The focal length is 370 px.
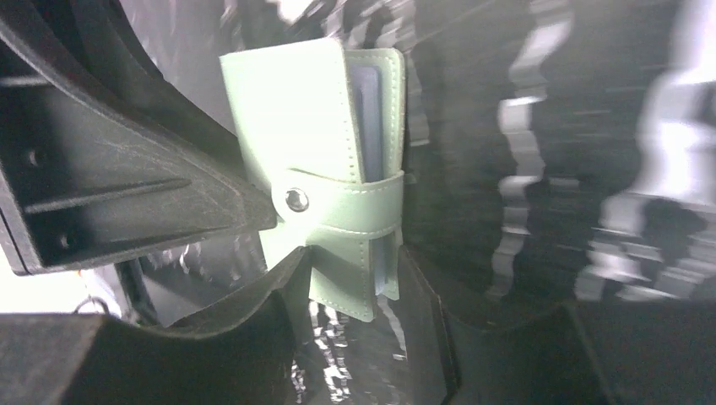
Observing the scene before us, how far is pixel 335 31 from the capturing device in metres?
0.138

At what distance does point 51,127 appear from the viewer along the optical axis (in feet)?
0.402

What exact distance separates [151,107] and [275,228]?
0.082m

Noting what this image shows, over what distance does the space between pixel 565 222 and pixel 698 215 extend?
0.101 ft

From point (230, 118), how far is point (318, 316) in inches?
4.92

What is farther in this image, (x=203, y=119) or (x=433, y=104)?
(x=203, y=119)

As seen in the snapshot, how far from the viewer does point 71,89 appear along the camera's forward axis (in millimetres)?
114

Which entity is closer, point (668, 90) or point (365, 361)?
point (668, 90)

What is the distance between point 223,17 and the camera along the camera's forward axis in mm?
174

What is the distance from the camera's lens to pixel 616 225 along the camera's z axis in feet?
0.343

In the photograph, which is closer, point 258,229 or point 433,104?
point 433,104

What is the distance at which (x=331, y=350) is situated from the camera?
22.6 centimetres

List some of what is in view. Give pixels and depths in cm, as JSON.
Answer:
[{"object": "strap", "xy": [355, 207], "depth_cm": 12.7}]

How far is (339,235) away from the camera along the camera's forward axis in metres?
0.136

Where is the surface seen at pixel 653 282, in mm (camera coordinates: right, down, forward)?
(85, 22, 104)

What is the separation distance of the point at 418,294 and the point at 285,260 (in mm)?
49

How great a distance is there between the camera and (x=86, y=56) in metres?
0.155

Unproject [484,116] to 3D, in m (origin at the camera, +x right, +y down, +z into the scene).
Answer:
(0.040, -0.029, 0.116)
